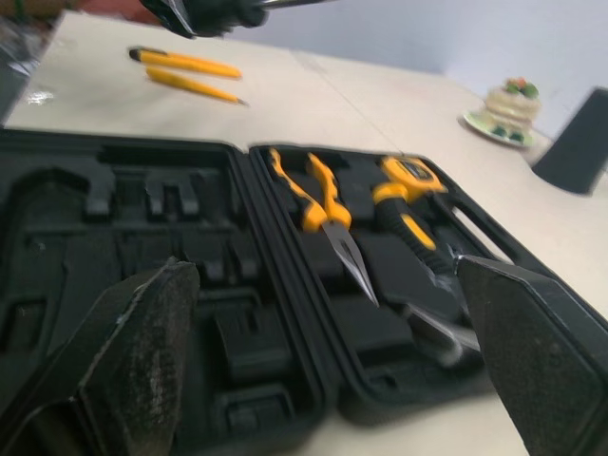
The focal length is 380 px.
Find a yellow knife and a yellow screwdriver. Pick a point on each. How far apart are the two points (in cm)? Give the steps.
Yellow knife: at (185, 62), depth: about 49.0 cm
Yellow screwdriver: at (195, 86), depth: about 43.7 cm
Offset across the image: about 6.0 cm
Depth offset = 49.0 - 43.7 = 5.3 cm
Total distance = sqrt(offset across the image^2 + depth offset^2) = sqrt(6.0^2 + 5.3^2) = 8.0 cm
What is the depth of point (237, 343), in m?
0.17
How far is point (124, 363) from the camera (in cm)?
5.8
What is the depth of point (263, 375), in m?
0.16
